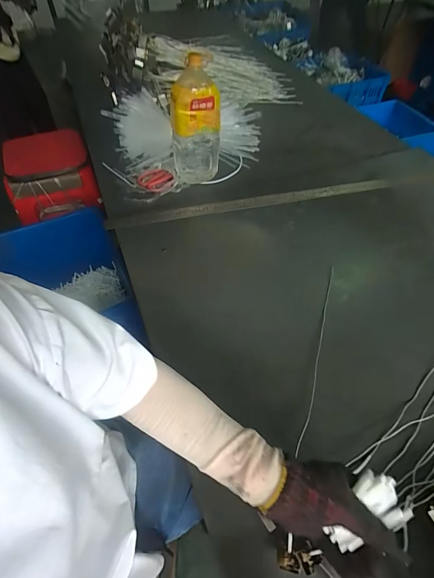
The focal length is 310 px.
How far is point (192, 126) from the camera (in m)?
0.699
